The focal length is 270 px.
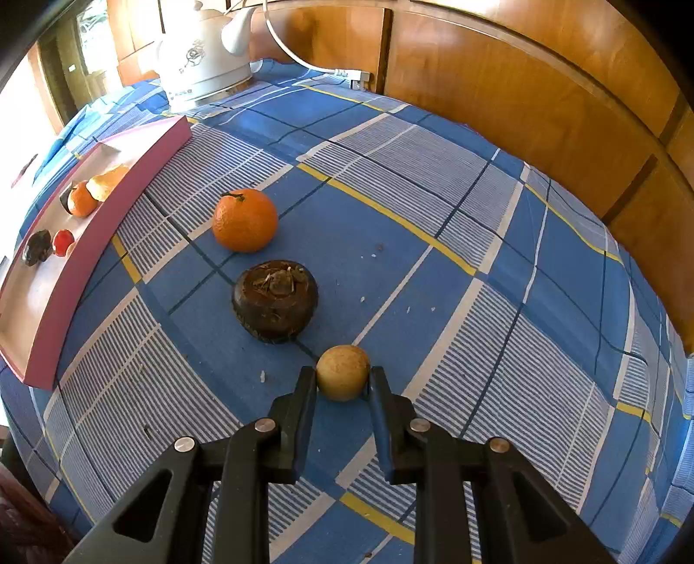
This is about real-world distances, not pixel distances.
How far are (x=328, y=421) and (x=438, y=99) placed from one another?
0.401 meters

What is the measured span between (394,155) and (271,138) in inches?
4.78

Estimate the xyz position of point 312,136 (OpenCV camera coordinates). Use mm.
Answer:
(-28, -164, 225)

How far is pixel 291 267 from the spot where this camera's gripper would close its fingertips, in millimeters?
61

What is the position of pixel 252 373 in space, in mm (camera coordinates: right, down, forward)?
(-46, 37, 130)

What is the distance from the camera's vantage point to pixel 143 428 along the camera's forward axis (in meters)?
0.107

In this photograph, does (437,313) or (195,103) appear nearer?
(437,313)

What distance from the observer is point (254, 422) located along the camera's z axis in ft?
0.256

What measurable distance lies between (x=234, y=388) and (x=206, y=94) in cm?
41.3

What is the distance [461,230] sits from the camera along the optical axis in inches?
7.13

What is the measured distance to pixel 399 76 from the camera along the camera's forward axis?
10.95 inches

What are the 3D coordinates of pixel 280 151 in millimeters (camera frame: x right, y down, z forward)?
(-56, -138, 212)

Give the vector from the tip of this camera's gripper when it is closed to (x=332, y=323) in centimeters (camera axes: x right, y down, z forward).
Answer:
(-0.6, -2.5, 1.6)

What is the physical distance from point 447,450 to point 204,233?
189 millimetres

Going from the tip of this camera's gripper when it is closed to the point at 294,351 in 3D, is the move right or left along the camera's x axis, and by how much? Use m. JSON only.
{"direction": "left", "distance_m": 0.026}

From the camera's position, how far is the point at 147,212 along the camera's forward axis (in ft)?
0.575

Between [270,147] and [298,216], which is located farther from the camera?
[270,147]

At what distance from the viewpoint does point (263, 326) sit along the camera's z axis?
124 millimetres

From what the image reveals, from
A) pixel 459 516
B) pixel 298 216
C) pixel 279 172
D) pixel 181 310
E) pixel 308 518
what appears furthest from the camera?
pixel 279 172

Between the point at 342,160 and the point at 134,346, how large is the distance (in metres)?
0.215

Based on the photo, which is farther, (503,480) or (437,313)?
(437,313)

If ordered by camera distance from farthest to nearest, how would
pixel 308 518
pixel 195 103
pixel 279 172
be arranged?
pixel 195 103
pixel 279 172
pixel 308 518

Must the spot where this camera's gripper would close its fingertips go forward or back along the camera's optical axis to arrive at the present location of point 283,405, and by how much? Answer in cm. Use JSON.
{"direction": "back", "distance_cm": 3.7}

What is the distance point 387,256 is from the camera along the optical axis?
16.7 cm

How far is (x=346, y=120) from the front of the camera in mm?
246

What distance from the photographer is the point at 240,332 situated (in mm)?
139

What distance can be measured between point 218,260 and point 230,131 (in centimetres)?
17.7
